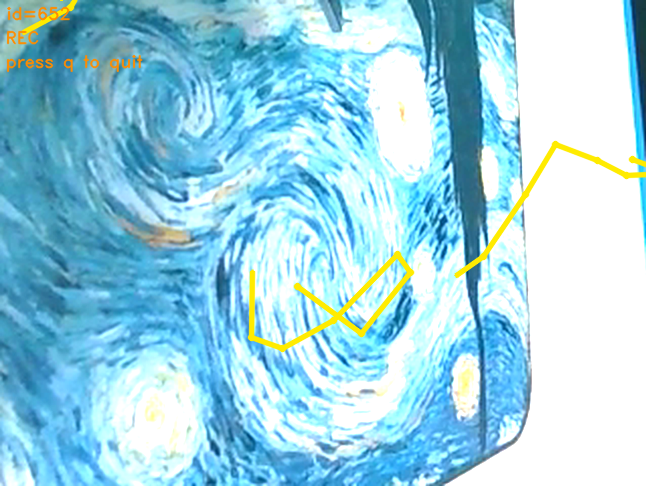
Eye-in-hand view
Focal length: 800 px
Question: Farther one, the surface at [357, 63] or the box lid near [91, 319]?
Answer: the surface at [357, 63]

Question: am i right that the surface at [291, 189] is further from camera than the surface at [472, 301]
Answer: no

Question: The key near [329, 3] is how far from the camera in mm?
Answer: 115 millimeters

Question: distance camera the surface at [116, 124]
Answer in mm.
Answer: 82 millimeters

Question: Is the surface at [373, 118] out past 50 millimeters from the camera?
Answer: yes

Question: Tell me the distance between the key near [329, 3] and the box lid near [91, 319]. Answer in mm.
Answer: 61 millimeters

